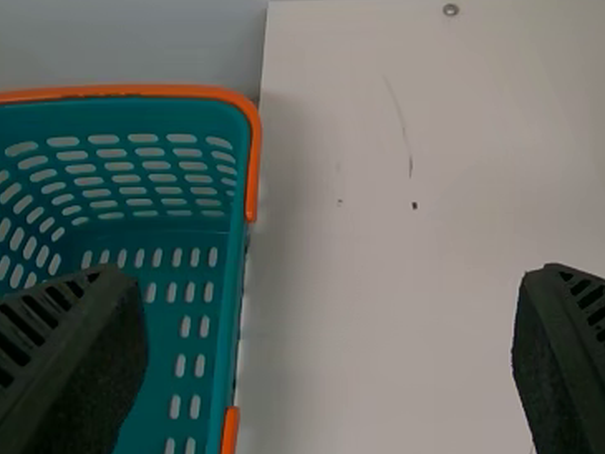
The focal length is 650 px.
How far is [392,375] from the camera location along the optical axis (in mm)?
447

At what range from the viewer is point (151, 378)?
61.9 centimetres

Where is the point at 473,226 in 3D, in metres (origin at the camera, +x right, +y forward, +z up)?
(0.133, 0.491, 0.001)

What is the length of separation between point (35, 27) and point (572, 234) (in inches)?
21.91

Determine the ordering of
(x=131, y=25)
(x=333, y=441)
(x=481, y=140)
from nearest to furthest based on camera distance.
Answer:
(x=333, y=441), (x=481, y=140), (x=131, y=25)

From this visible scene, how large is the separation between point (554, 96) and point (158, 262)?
41.7 cm

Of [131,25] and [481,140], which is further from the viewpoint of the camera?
[131,25]

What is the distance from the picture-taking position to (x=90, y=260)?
2.265ft

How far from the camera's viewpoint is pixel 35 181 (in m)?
0.61

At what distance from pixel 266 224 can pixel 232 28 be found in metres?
0.26

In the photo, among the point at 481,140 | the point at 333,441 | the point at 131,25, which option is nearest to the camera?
the point at 333,441

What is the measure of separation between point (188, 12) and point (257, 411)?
1.324 feet

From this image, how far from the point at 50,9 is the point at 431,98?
38.5 centimetres

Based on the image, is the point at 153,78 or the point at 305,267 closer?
the point at 305,267

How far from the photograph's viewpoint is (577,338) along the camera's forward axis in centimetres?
9.4

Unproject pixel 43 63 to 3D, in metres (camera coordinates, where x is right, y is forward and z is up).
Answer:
(-0.277, 0.728, 0.176)

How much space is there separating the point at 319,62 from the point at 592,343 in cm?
52.4

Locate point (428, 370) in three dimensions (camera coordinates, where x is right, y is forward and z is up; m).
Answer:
(0.088, 0.445, -0.100)

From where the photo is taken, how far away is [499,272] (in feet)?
1.54

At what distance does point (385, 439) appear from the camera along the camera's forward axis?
1.405ft

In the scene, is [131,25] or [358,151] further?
[131,25]

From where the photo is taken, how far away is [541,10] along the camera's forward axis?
22.93 inches

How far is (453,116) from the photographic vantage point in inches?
21.27
